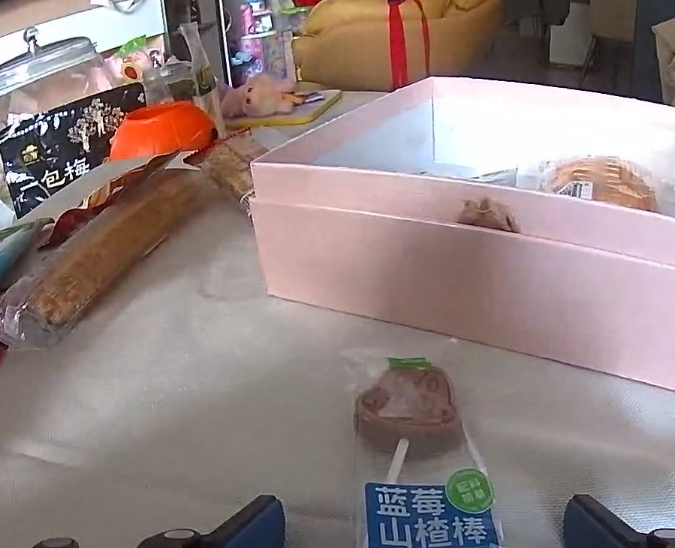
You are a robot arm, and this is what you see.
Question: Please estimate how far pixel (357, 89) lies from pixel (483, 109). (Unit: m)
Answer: Looks like 1.621 m.

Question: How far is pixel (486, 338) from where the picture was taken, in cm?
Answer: Close to 21.5 cm.

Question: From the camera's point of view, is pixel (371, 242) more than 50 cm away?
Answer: No.

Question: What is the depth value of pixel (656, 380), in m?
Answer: Around 0.181 m.

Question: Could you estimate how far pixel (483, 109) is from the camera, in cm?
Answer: It's about 36.2 cm away.

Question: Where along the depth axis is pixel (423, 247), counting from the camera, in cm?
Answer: Around 21.2 cm.

